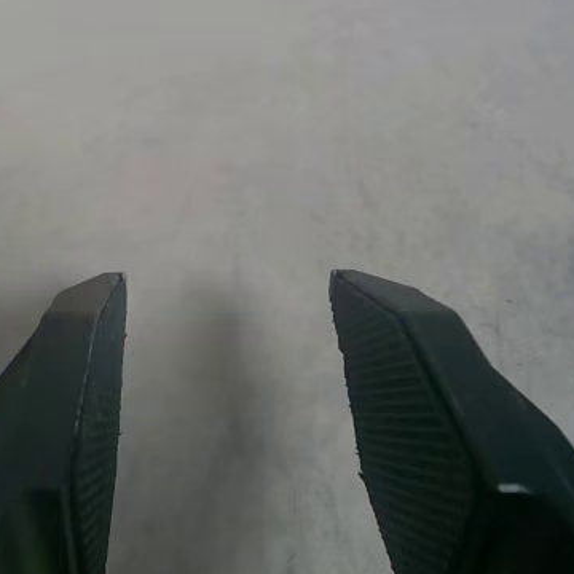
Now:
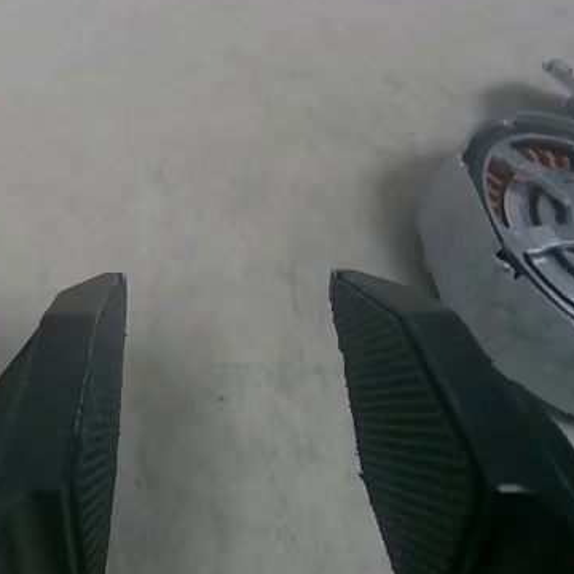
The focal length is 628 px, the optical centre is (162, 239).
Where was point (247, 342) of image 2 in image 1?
hidden
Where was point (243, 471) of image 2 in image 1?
hidden
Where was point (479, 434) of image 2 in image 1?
on the gripper
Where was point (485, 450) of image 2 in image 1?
on the gripper
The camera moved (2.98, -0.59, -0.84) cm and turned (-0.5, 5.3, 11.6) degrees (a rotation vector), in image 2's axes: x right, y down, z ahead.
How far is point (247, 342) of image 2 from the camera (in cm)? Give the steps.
Same point in image 1: hidden, so can't triangulate
Depth: about 14.2 cm
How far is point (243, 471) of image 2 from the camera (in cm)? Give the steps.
Same point in image 1: hidden, so can't triangulate
Depth: about 12.2 cm
